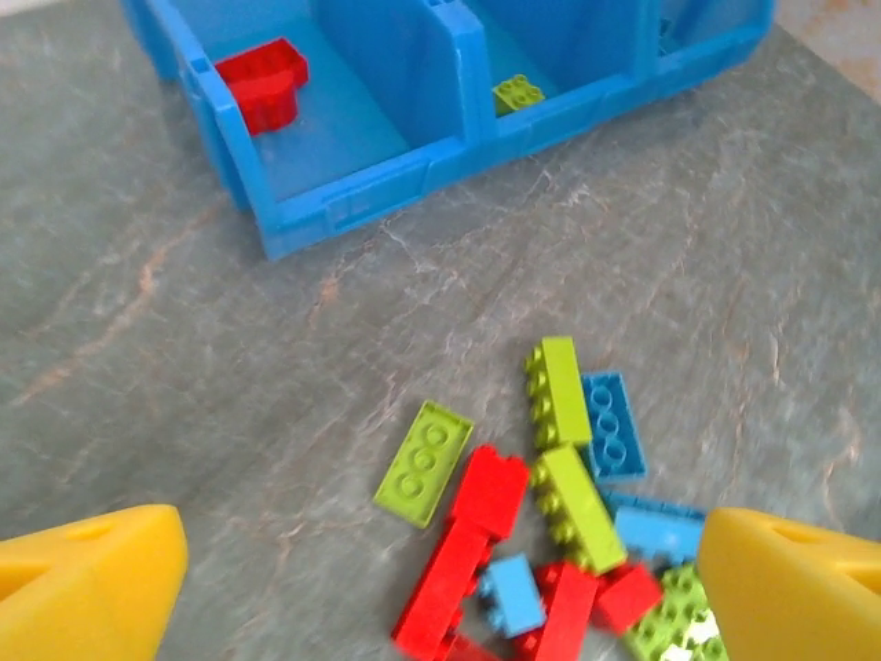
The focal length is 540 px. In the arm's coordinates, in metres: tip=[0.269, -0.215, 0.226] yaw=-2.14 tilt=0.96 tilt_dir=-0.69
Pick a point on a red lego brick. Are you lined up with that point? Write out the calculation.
Red lego brick: pixel (493, 485)
Spot straight below the gripper: (381, 592)
Gap right in the picture ≈ 0.055 m
Gap up in the picture ≈ 0.049 m
Picture right, in the arm's axes = (cos(yaw), sin(yaw)) = (cos(-2.14), sin(-2.14)) = (-0.539, -0.842)
Picture up, in the arm's axes = (-sin(yaw), cos(yaw)) = (0.842, -0.539)
Move = gap right × picture right + gap up × picture up = 0.055 × (-0.539, -0.842) + 0.049 × (0.842, -0.539) = (0.012, -0.073) m
Target = tip + move = (0.269, -0.215) + (0.012, -0.073) = (0.281, -0.288) m
Distance to move = √(0.012² + (-0.073)²) = 0.074 m
Lined up (within 0.02 m)? 0.074 ≥ 0.02, so no
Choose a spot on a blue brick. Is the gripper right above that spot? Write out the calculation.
Blue brick: pixel (505, 585)
Spot straight below the gripper: (381, 592)
Gap right in the picture ≈ 0.058 m
Gap up in the picture ≈ 0.002 m
Picture right, in the arm's axes = (cos(yaw), sin(yaw)) = (cos(-2.14), sin(-2.14)) = (-0.539, -0.842)
Picture up, in the arm's axes = (-sin(yaw), cos(yaw)) = (0.842, -0.539)
Move = gap right × picture right + gap up × picture up = 0.058 × (-0.539, -0.842) + 0.002 × (0.842, -0.539) = (-0.030, -0.050) m
Target = tip + move = (0.269, -0.215) + (-0.030, -0.050) = (0.239, -0.265) m
Distance to move = √((-0.030)² + (-0.050)²) = 0.058 m
Lined up (within 0.02 m)? 0.058 ≥ 0.02, so no
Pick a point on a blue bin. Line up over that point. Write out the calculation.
Blue bin: pixel (395, 123)
Spot straight below the gripper: (381, 592)
Gap right in the picture ≈ -0.004 m
Gap up in the picture ≈ 0.323 m
Picture right, in the arm's axes = (cos(yaw), sin(yaw)) = (cos(-2.14), sin(-2.14)) = (-0.539, -0.842)
Picture up, in the arm's axes = (-sin(yaw), cos(yaw)) = (0.842, -0.539)
Move = gap right × picture right + gap up × picture up = -0.004 × (-0.539, -0.842) + 0.323 × (0.842, -0.539) = (0.274, -0.171) m
Target = tip + move = (0.269, -0.215) + (0.274, -0.171) = (0.543, -0.386) m
Distance to move = √(0.274² + (-0.171)²) = 0.323 m
Already lined up (within 0.02 m)? 0.323 ≥ 0.02, so no
